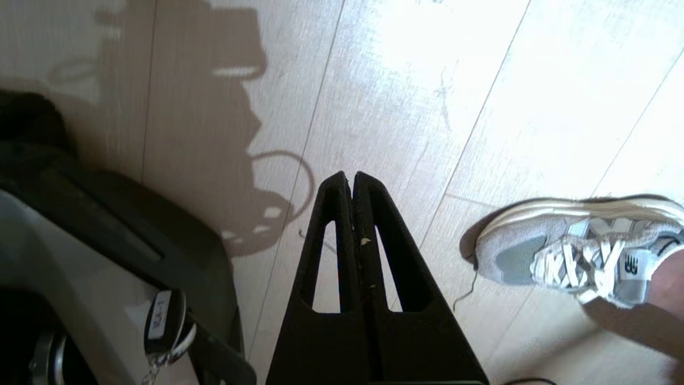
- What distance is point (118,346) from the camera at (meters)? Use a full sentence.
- Point (118,346) appears at a camera distance of 0.348 m.
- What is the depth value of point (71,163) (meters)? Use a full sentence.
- The z-distance from the camera to point (71,163) is 0.355 m.
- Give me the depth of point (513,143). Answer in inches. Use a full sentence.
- In this image, the depth of point (513,143) is roughly 23.8 in.
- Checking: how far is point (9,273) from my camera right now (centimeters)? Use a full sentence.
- The camera is separated from point (9,273) by 31.1 cm.
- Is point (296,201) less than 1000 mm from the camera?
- yes
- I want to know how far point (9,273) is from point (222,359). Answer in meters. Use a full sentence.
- In the real scene, point (9,273) and point (222,359) are separated by 0.203 m, point to point.
